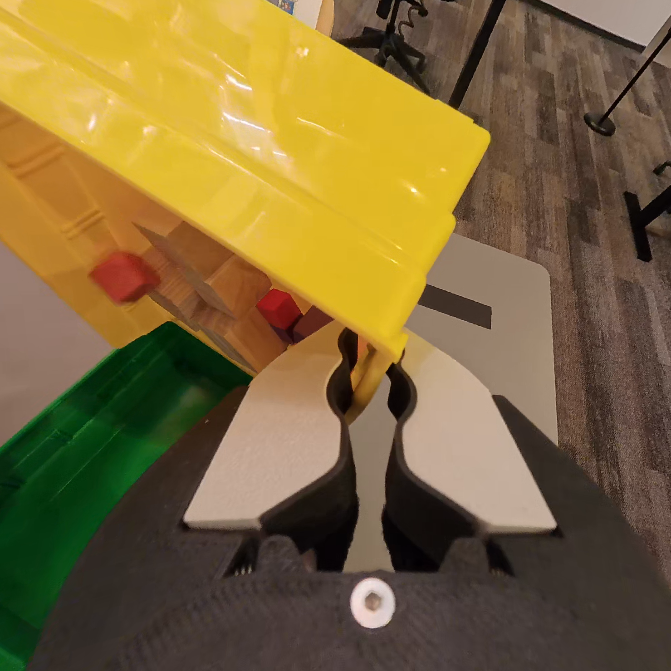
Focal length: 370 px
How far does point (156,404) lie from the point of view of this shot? about 44.7 centimetres
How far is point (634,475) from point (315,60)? about 171.0 centimetres
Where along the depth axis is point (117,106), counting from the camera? about 9.8 centimetres
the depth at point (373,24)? about 256.4 centimetres
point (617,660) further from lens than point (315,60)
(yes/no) no
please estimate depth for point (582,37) about 327.7 centimetres
